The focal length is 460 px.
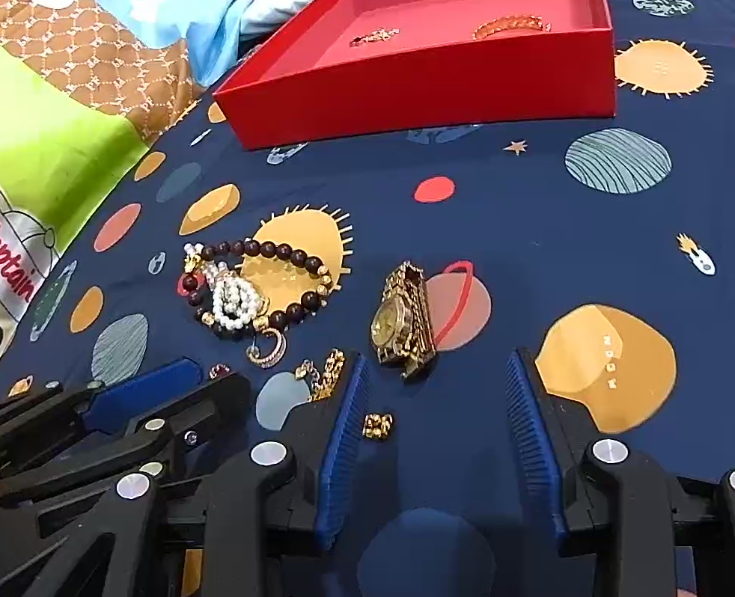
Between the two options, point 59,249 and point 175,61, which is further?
point 175,61

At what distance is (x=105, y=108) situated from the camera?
0.392 meters

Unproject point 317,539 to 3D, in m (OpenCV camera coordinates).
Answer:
(-0.010, 0.041, 0.071)

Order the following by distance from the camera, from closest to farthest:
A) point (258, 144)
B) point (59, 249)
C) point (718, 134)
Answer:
point (718, 134) < point (258, 144) < point (59, 249)

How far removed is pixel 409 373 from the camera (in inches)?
6.23

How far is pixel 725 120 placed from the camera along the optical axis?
16.9 centimetres

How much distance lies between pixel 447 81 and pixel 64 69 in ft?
1.389

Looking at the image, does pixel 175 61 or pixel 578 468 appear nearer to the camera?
pixel 578 468

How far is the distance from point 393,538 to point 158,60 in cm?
53.8

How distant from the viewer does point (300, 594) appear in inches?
5.11

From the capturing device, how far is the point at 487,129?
22.5cm

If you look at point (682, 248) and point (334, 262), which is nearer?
point (682, 248)

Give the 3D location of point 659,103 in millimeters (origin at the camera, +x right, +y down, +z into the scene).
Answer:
(152, -101, 193)

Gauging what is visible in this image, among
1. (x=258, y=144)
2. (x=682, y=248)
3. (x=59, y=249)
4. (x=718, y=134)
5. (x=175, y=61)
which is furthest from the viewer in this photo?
(x=175, y=61)

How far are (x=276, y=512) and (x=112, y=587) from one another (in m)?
0.032

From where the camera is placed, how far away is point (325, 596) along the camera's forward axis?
127mm

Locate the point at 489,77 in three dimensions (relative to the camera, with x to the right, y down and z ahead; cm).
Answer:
(5.8, -10.8, 20.3)

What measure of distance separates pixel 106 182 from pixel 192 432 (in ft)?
1.139

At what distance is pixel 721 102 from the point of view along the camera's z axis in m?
0.177

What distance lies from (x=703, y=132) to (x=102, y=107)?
1.655ft

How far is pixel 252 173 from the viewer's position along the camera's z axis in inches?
11.30

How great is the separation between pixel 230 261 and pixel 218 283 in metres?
0.030

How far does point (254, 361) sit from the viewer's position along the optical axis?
0.629 ft
